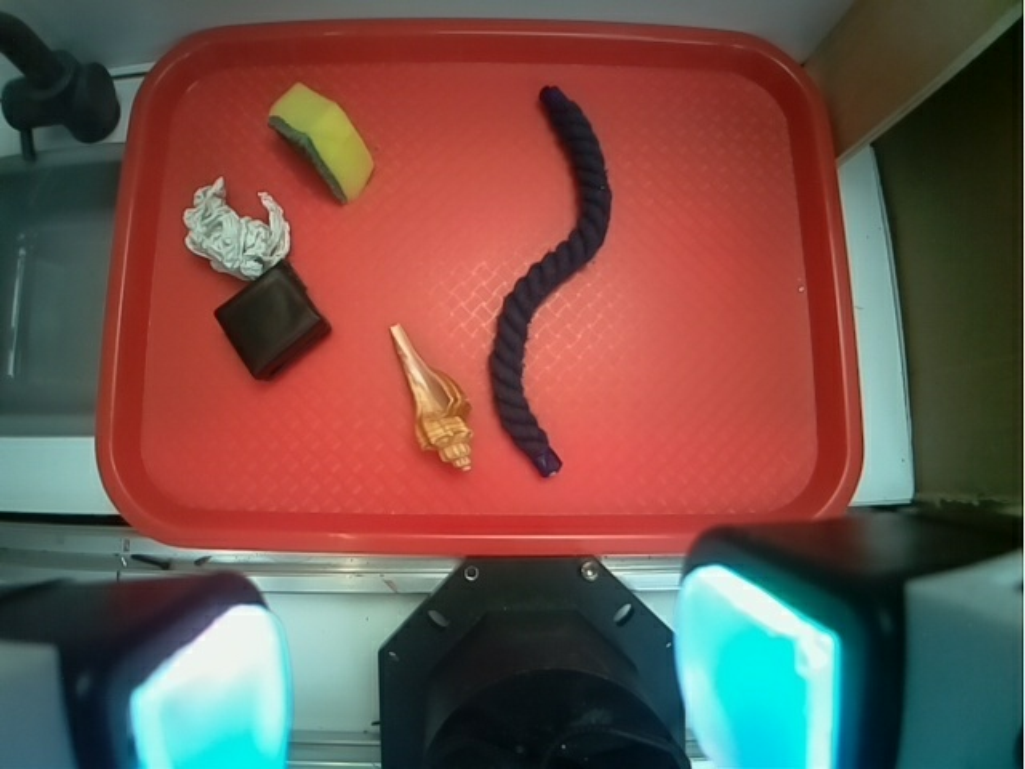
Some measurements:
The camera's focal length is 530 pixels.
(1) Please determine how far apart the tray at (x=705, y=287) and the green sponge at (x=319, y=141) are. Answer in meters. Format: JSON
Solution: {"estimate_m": 0.220}
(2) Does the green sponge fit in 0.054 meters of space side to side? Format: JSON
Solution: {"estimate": true}
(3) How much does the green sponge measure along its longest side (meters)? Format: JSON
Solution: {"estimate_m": 0.064}
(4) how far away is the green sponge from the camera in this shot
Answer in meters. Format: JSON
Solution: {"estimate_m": 0.262}
